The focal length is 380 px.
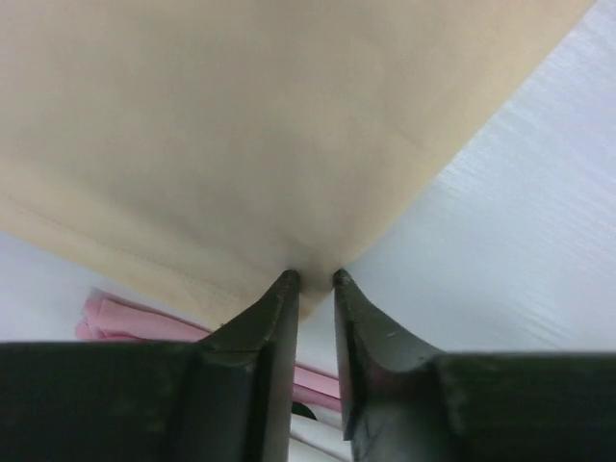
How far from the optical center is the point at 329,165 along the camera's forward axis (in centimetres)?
11.7

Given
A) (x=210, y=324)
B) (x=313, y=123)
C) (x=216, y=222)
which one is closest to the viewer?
(x=313, y=123)

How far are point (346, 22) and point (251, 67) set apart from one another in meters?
0.028

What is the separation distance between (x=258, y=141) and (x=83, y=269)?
0.387 feet

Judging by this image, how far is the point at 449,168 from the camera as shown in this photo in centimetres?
11.2

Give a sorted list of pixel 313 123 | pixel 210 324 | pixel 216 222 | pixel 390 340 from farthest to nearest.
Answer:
pixel 210 324, pixel 216 222, pixel 313 123, pixel 390 340

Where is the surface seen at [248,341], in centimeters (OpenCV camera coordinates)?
(-1.4, 2.3, 8.0)

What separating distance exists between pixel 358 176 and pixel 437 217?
0.030 metres

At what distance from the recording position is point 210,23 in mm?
97

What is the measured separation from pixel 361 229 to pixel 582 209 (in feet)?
0.223

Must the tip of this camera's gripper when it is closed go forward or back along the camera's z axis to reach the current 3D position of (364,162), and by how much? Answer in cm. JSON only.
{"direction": "back", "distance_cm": 3.5}

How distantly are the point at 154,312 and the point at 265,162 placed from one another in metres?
0.111

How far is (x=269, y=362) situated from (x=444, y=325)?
0.379 ft

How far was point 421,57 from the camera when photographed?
93 millimetres

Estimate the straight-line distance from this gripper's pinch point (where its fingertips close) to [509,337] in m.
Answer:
0.086

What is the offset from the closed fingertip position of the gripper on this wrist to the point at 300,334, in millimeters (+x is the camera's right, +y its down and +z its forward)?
(-7, 30, 30)

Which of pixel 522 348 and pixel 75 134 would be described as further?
pixel 522 348

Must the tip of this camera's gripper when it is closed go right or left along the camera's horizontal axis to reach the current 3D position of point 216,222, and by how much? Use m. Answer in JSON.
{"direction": "left", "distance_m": 0.037}

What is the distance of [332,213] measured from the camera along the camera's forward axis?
0.420ft

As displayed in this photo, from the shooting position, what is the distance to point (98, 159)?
0.132m

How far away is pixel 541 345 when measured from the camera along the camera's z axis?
156mm

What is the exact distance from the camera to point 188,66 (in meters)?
0.106

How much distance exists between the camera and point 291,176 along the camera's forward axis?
0.401 feet

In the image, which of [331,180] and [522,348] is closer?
[331,180]

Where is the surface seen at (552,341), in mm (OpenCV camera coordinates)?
(99, 45, 154)

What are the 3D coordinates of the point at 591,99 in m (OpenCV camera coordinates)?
(0.070, -0.033, 0.093)

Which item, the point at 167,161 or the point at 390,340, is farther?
the point at 167,161
